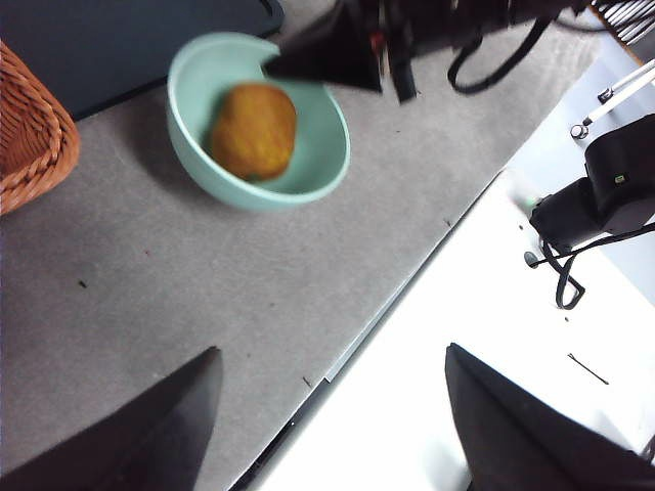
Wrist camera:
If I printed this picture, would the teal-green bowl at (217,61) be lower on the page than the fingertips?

No.

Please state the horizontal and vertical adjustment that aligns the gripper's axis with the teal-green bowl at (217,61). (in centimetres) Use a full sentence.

The alignment correction needed for the teal-green bowl at (217,61) in the gripper frame is 8.4 centimetres left and 7.8 centimetres up.

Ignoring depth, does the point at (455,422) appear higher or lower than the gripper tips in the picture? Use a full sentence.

In the picture, the point at (455,422) appears lower than the gripper tips.

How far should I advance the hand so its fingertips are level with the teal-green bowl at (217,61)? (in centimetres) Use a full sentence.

The gripper's remaining advance to be level with the teal-green bowl at (217,61) is 24.7 centimetres.

